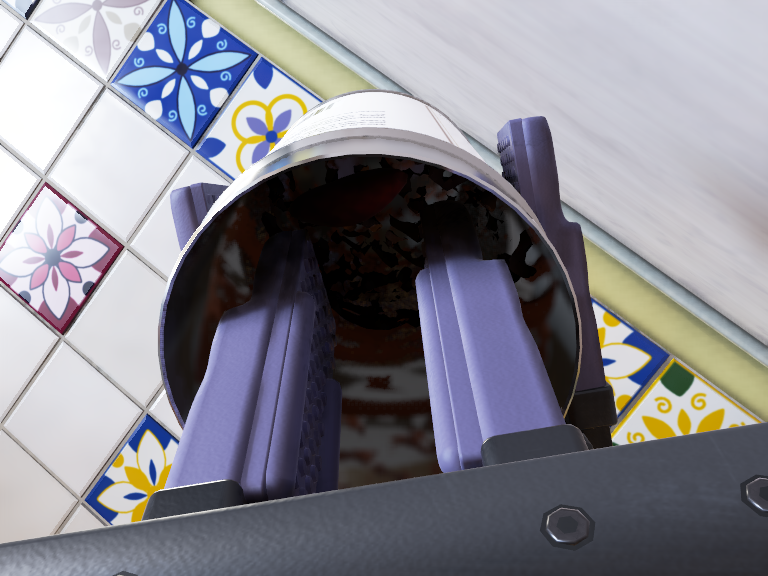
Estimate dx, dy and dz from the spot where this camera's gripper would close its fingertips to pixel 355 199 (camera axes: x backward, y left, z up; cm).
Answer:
(2.5, 0.4, 1.3)

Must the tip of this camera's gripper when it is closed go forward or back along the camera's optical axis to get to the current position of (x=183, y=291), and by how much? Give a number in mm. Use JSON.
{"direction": "back", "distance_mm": 27}

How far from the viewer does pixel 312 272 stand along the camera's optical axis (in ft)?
0.471

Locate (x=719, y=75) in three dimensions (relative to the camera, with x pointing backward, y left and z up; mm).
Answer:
(-189, -97, 62)

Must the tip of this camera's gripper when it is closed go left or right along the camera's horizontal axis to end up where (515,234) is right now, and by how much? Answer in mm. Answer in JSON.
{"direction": "right", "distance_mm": 36}

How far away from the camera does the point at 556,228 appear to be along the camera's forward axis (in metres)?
0.170

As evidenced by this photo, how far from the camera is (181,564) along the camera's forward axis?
0.210 ft

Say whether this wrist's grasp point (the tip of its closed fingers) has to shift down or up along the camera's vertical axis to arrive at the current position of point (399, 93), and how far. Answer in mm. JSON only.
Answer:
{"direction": "up", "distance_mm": 61}

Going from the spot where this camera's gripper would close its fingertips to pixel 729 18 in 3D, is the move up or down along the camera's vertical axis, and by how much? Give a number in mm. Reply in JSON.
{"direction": "up", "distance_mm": 62}

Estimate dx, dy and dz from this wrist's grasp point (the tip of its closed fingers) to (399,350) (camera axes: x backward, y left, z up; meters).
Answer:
(-0.054, -0.007, -0.025)

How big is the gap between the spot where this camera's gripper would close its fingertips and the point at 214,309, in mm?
39

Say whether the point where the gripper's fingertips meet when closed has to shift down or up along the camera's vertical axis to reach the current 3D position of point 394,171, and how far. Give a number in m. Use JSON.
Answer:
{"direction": "up", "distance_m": 0.017}

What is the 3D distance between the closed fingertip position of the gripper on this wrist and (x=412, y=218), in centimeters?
8.7

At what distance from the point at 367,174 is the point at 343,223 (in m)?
0.016

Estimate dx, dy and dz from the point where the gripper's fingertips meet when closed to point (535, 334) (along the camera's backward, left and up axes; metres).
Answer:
(0.005, -0.037, -0.015)

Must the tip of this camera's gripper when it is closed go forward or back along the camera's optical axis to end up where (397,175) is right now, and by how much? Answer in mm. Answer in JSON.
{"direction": "back", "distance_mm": 31}

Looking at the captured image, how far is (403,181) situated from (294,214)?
1.69 inches

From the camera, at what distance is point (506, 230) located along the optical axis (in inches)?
7.21

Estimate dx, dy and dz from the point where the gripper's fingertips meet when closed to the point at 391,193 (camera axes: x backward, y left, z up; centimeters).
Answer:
(3.0, -0.4, 1.3)
